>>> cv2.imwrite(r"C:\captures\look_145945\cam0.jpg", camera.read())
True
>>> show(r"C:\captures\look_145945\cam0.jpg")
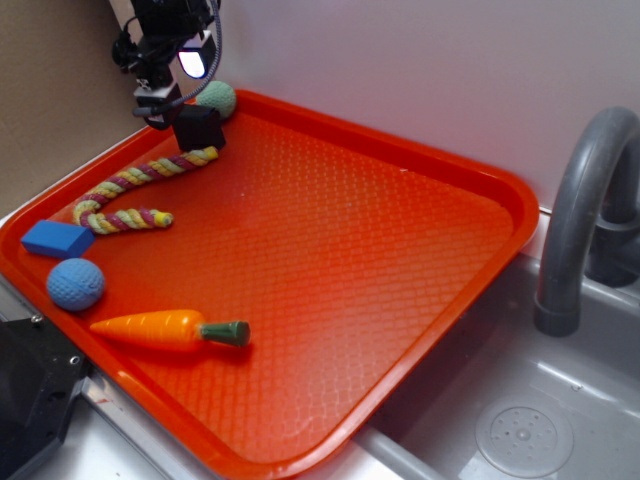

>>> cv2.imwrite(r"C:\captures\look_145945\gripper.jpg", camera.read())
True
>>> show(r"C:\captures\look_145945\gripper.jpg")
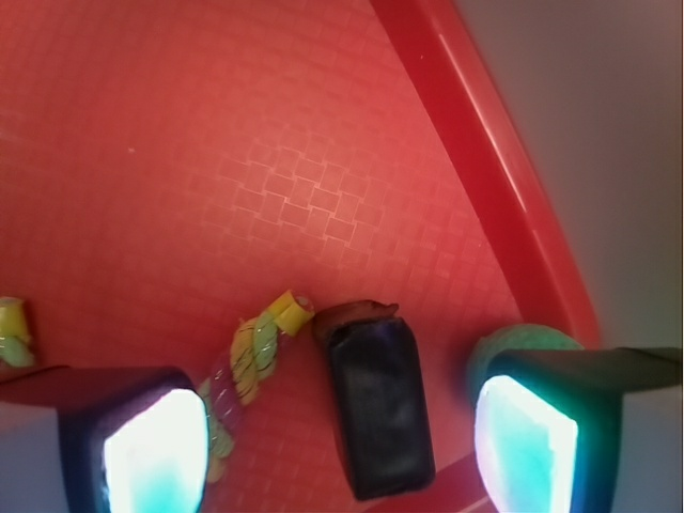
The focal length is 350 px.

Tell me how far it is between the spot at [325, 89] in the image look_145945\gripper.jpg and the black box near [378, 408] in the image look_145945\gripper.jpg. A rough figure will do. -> about 4 inches
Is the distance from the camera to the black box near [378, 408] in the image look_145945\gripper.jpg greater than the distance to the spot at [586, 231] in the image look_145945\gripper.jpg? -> no
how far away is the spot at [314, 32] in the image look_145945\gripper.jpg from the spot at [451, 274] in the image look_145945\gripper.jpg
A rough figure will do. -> about 4 inches
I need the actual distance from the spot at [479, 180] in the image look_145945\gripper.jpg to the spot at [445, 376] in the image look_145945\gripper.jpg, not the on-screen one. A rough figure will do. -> about 3 inches
